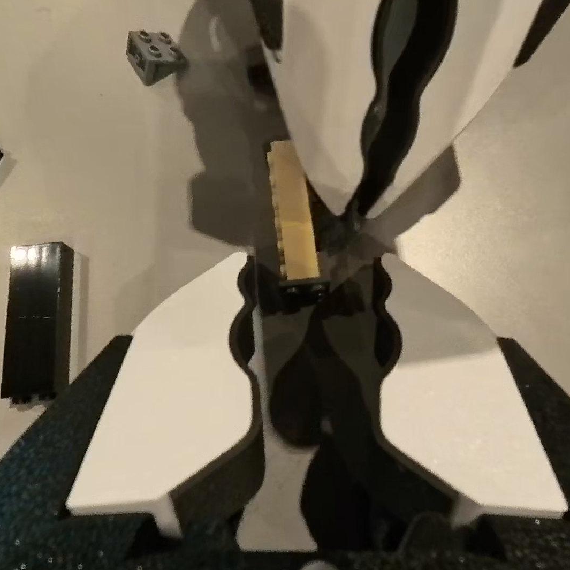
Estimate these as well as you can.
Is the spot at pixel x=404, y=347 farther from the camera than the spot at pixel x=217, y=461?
Yes.

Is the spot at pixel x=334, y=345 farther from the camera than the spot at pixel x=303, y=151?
Yes.

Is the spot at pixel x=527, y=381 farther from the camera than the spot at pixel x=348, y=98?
No.

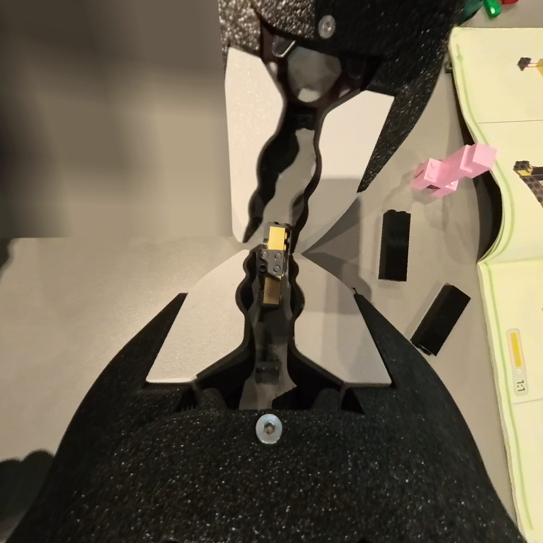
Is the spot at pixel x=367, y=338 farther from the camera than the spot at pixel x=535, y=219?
No.

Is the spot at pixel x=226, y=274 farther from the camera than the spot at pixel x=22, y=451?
No.

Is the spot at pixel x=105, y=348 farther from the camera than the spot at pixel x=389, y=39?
Yes.

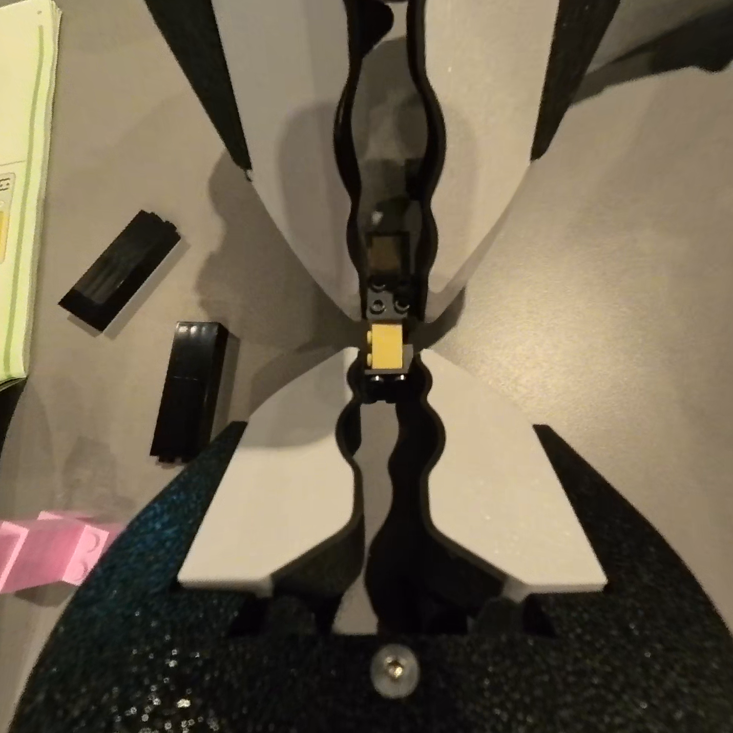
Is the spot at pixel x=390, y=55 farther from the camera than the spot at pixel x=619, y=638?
Yes.

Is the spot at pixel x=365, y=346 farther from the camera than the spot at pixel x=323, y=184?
Yes.

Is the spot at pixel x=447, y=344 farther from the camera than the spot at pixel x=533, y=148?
Yes.

